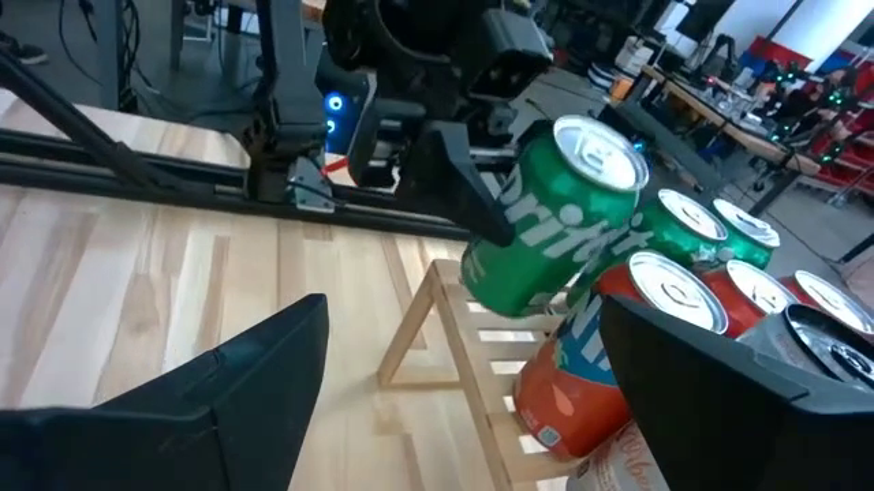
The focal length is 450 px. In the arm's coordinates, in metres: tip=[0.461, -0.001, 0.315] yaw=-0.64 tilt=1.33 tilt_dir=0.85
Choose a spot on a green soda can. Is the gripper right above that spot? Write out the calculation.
Green soda can: pixel (675, 229)
Going straight down, the gripper lands: below the picture
Offset right in the picture ≈ 0.172 m
Offset up in the picture ≈ 0.169 m
Picture right, in the arm's axes = (cos(yaw), sin(yaw)) = (cos(-0.64), sin(-0.64)) = (0.802, -0.597)
Picture up, in the arm's axes = (-sin(yaw), cos(yaw)) = (0.597, 0.802)
Move = offset right * picture right + offset up * picture up = 0.172 * (0.802, -0.597) + 0.169 * (0.597, 0.802) = (0.239, 0.033) m
Goal = tip + move = (0.461, -0.001) + (0.239, 0.033) = (0.700, 0.032) m
Distance to move = sqrt(0.239^2 + 0.033^2) = 0.241 m
Lined up (within 0.02 m)? 0.241 >= 0.02, so no
